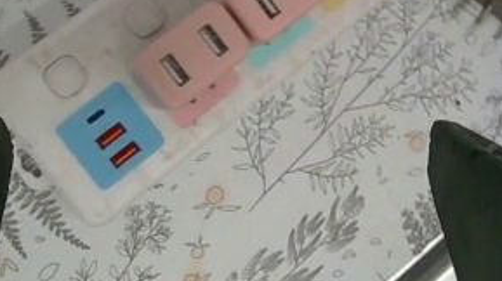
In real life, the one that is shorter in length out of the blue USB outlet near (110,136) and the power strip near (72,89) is the blue USB outlet.
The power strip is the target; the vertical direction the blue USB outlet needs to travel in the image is up.
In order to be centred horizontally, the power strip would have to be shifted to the right.
